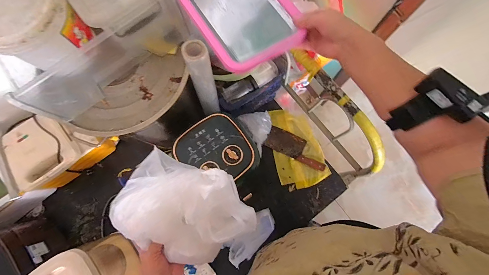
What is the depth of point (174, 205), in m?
0.297
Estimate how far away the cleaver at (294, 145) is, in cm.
96.7
